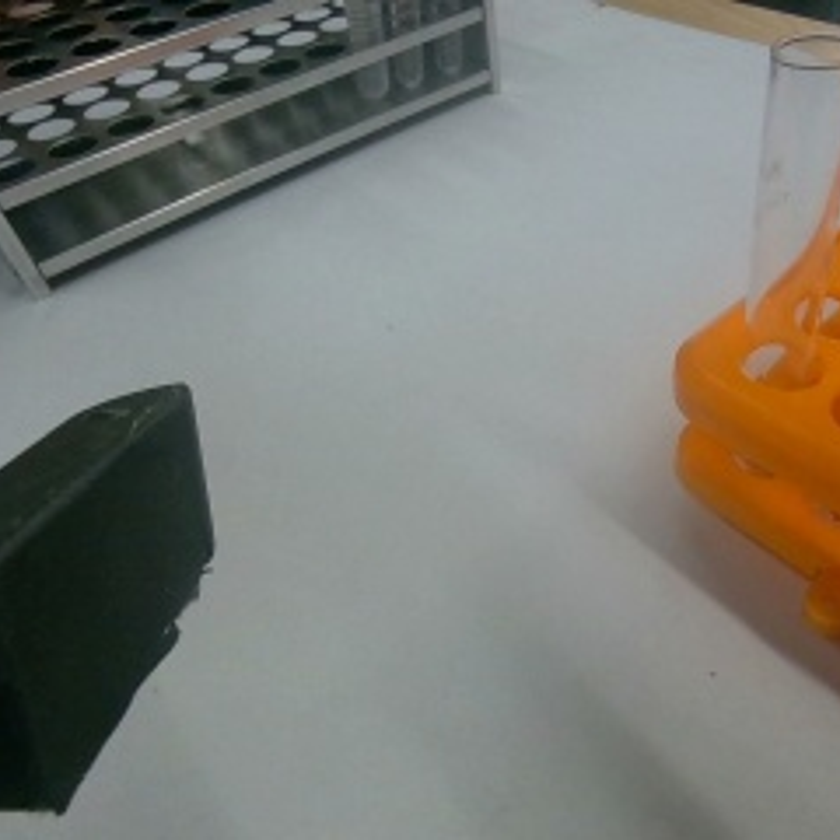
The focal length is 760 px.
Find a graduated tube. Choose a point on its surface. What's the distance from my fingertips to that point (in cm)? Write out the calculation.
Where the fingertips would meet: pixel (566, 464), depth ≈ 11.2 cm
Graduated tube: pixel (820, 61), depth ≈ 12.2 cm
Ahead = object depth - fingertip depth = 12.2 - 11.2 = 1.0 cm
Right of the fingertips ≈ 4.2 cm
Down from the fingertips ≈ -6.4 cm
Straight-line distance = sqrt(ahead^2 + right^2 + down^2) = sqrt(1.0^2 + 4.2^2 + (-6.4)^2) = 7.7 cm
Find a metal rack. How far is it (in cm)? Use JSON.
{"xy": [103, 113], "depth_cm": 30.5}
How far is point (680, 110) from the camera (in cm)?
36.4
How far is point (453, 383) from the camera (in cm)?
24.3
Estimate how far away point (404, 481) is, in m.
0.216
